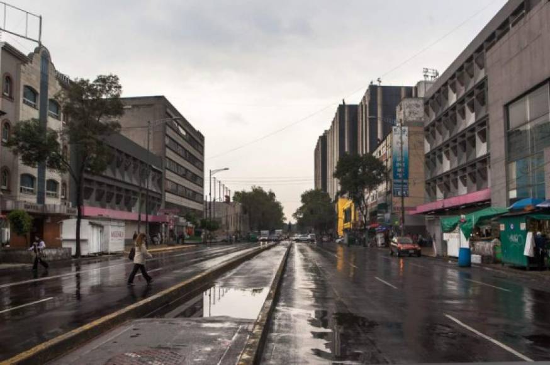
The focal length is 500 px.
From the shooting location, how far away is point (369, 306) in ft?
39.2

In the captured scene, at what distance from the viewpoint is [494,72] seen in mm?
35969

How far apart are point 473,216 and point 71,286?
22.1 meters

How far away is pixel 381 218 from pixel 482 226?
4018 cm

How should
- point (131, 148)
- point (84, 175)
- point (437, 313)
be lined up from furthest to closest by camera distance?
1. point (131, 148)
2. point (84, 175)
3. point (437, 313)

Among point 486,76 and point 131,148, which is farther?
point 131,148

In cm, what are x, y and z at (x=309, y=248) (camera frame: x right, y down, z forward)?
(413, 777, 5903)

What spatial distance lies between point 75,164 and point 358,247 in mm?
36603

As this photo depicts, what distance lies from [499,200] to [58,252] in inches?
1179

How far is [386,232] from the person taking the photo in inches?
2549

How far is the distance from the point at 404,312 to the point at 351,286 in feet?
17.9

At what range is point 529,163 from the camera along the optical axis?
3089cm

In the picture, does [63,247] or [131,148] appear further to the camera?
[131,148]

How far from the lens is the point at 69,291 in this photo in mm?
14898

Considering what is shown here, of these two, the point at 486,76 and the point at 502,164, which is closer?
the point at 502,164

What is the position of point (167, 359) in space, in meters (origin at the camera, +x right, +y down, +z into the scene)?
(-1.34, 2.20, 6.22)

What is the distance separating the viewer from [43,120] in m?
41.4

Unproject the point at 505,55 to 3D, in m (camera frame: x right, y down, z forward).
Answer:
(15.67, -8.64, 34.03)

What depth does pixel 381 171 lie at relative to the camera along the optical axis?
225ft

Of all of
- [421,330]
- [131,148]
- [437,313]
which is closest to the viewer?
[421,330]

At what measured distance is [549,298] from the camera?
13.8 metres

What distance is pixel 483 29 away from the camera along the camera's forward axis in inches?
1681

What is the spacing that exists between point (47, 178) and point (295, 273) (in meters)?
29.5
